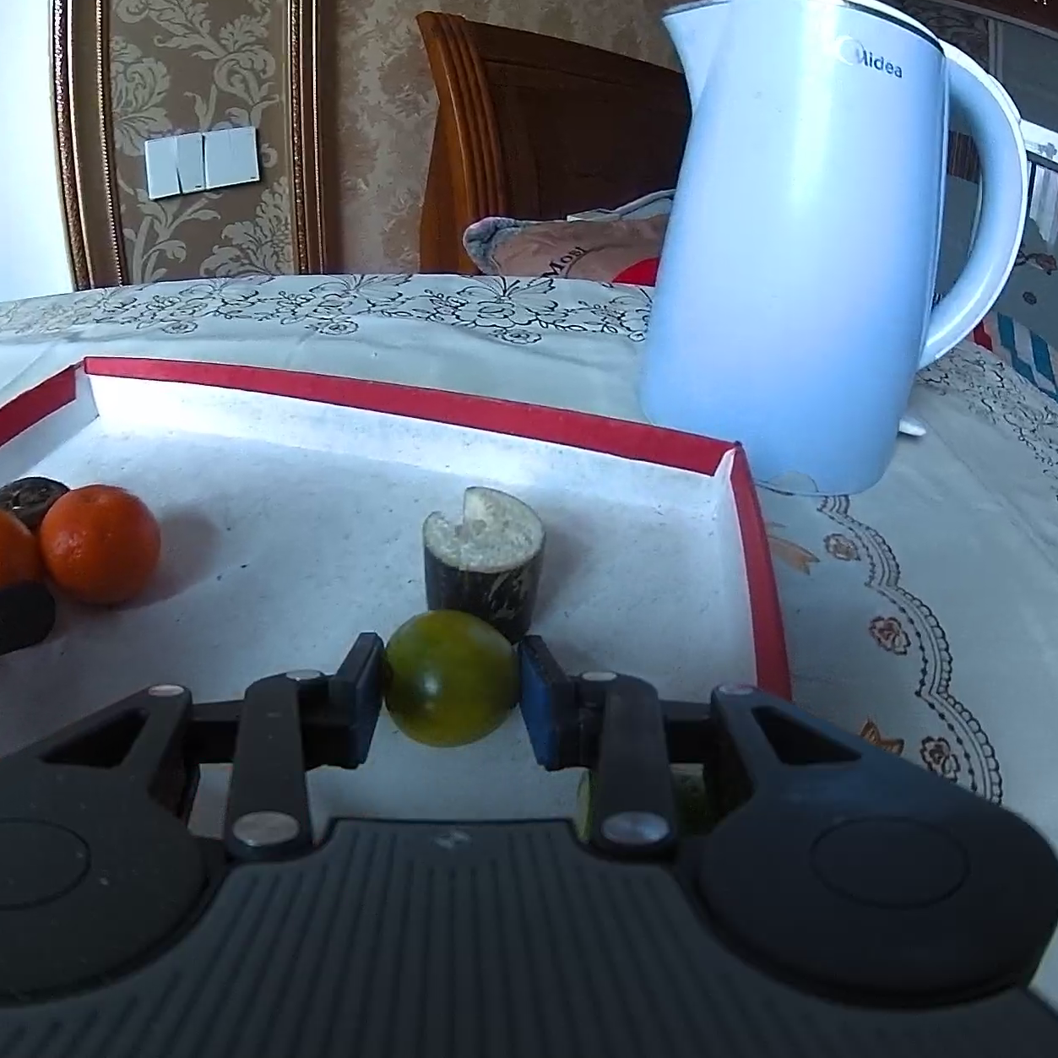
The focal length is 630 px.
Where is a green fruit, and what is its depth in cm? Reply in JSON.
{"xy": [453, 670], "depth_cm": 12.4}
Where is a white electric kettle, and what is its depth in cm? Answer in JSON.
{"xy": [795, 324], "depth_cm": 23.7}
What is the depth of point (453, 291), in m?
0.484
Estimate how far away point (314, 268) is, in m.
0.993
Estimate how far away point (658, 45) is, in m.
1.314
